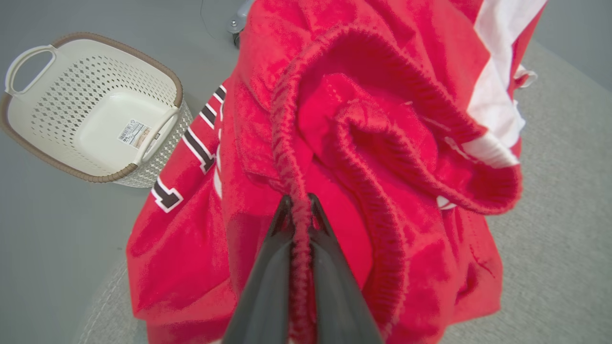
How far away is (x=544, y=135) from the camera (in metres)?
0.19

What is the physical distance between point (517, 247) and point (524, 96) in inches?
5.72

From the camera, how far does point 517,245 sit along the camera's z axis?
15.6 cm

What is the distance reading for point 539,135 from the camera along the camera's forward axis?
0.19 meters

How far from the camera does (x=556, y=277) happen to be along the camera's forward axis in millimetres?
151

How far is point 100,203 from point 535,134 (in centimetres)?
76.0

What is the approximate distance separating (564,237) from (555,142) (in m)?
0.08

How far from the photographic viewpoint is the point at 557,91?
21.8 centimetres

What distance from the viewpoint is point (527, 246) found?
15.7cm

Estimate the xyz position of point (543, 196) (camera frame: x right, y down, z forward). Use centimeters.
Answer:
(18.2, 1.1, 17.1)

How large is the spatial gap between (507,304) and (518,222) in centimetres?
5.7

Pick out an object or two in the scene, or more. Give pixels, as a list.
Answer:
- garment (363,157)
- white perforated basket (158,139)

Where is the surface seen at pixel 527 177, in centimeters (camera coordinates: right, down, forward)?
(17.2, -0.3, 17.5)

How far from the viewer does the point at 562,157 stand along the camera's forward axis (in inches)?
7.33

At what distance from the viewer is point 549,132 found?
19.4cm
